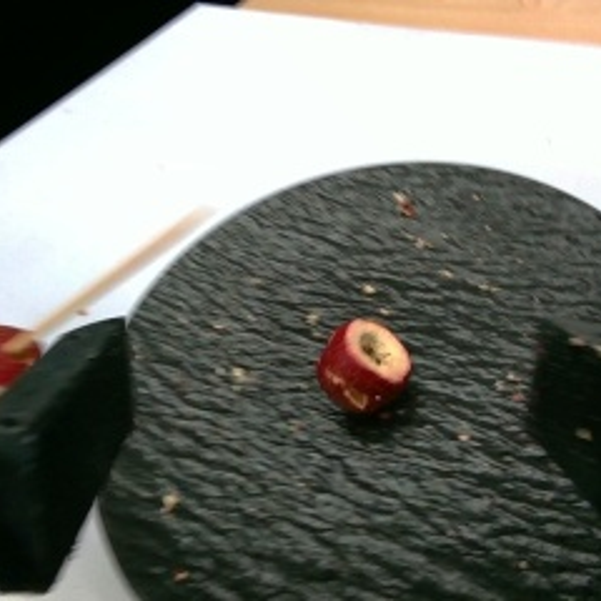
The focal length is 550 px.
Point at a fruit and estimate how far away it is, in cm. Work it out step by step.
Pixel: (366, 361)
Edges: (331, 398), (394, 335)
Size in pixels = sqrt((394 - 331)^2 + (398 - 335)^2) = 89 px
True size: about 3.1 cm
Depth = focal length * true size / size in pixels = 550 * 3.1 / 89 = 19.2 cm
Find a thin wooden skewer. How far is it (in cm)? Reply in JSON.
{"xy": [156, 246], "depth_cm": 30.3}
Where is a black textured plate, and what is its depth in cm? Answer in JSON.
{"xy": [276, 499], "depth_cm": 17.9}
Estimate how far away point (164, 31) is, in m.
0.491
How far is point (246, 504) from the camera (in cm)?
18.0
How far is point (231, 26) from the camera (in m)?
0.455
